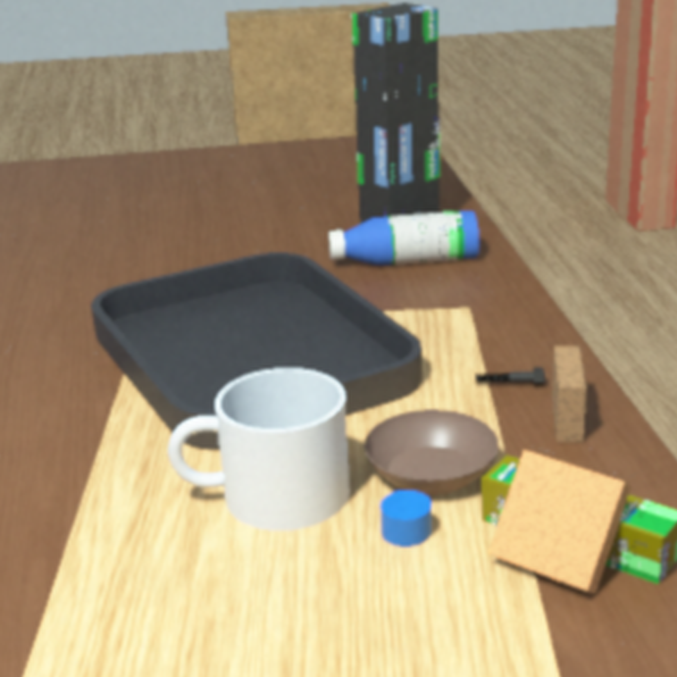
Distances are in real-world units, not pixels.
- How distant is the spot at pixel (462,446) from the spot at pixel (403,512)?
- 0.122 m
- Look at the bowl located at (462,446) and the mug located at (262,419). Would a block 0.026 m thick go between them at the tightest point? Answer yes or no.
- no
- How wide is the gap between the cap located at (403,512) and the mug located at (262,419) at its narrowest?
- 0.038 m
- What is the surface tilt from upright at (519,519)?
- 40°
